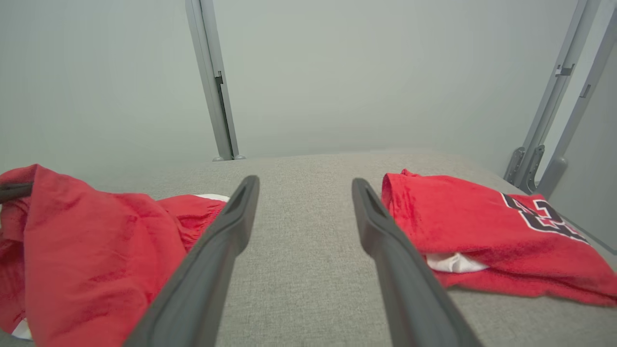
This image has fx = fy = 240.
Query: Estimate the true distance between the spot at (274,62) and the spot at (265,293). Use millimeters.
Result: ~596 mm.
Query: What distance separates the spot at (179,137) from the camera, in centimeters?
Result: ~72.3 cm.
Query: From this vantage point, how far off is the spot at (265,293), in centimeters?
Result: ~20.9 cm.
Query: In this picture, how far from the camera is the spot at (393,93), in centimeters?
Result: ~69.5 cm.
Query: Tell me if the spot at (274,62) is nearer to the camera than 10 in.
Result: No.
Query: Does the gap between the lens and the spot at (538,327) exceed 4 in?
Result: Yes.
